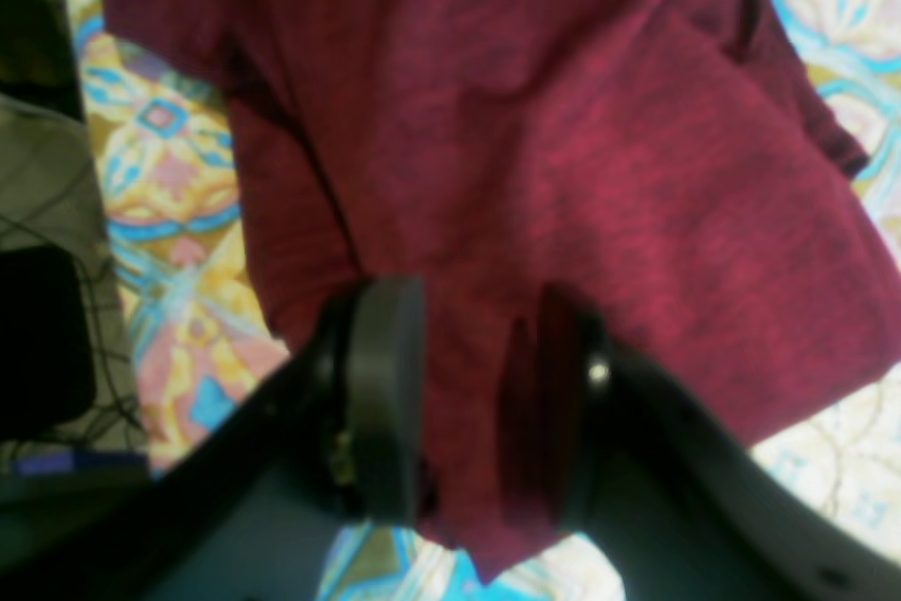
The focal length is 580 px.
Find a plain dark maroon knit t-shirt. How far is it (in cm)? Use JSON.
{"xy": [514, 131], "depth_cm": 18.6}
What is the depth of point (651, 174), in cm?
18.9
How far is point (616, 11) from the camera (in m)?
0.192
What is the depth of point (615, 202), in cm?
18.8
